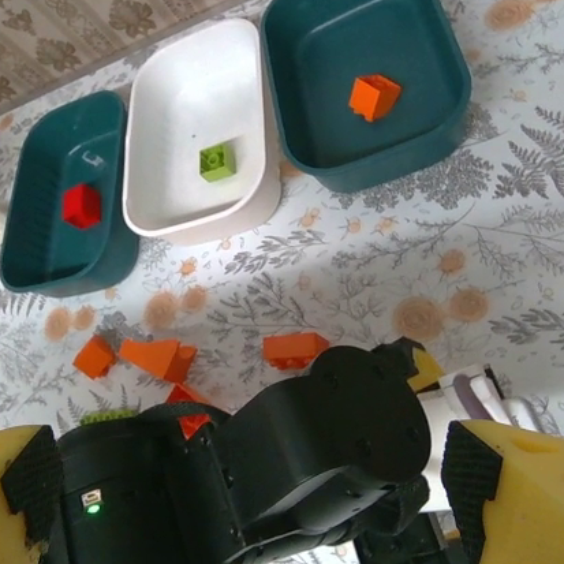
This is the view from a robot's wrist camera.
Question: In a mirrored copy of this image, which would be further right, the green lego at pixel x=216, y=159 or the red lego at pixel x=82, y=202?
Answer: the red lego

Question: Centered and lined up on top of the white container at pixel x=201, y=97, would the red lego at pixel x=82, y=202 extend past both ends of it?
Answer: no

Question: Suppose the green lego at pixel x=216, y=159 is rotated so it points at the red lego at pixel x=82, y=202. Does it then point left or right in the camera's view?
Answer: left

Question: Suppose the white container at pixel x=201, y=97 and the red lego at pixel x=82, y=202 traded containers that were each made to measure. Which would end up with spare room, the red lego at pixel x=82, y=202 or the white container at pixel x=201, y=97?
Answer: the red lego

